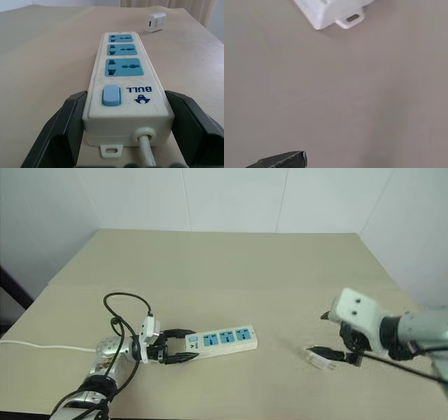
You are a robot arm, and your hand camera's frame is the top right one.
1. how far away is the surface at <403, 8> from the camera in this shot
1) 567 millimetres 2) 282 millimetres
2
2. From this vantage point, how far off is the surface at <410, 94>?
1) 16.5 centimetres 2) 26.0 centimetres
2
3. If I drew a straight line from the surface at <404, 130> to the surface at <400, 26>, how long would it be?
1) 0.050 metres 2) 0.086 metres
2
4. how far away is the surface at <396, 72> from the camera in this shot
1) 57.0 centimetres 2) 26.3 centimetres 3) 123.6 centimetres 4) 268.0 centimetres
2
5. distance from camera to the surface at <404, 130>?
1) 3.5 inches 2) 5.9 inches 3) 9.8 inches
3
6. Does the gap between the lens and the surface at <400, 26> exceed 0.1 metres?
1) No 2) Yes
2
